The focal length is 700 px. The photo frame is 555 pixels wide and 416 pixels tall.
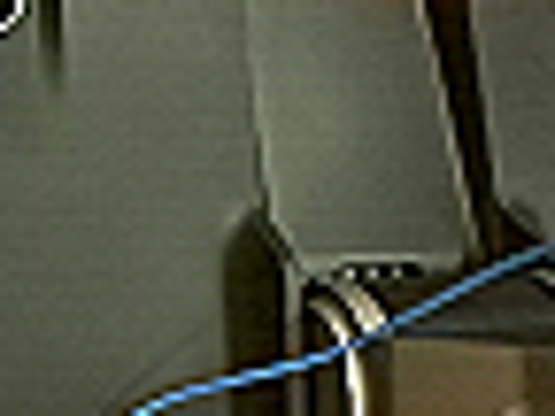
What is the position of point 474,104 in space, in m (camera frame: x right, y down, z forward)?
(0.154, -0.081, 0.562)

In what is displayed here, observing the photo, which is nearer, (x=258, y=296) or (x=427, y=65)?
(x=258, y=296)

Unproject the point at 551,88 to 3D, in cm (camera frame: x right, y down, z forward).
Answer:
(22.3, -9.7, 58.8)

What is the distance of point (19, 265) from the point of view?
1.294ft

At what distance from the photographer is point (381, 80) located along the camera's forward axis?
1.850 ft

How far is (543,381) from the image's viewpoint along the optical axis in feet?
0.934

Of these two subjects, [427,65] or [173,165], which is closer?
[173,165]

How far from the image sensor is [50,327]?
39.1 centimetres

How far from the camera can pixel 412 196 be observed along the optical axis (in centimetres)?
54.3

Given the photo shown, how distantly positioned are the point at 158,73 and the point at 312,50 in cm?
14.4

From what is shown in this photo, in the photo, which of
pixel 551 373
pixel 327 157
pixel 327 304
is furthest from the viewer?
pixel 327 157

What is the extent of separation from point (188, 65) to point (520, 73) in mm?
280

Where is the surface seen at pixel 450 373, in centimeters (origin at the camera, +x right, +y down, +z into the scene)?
(8.1, 7.8, 32.6)

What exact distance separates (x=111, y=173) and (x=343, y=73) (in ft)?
0.703

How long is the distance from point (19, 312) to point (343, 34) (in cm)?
32.8

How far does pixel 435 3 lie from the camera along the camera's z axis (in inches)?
23.50

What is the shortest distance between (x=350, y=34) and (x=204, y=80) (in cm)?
15.9

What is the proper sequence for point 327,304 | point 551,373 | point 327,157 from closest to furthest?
point 551,373
point 327,304
point 327,157

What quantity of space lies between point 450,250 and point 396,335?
205mm

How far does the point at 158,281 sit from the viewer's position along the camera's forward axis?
1.369 ft

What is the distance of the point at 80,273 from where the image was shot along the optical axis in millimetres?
404

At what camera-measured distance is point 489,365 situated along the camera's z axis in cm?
30.9

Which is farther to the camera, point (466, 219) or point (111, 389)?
point (466, 219)
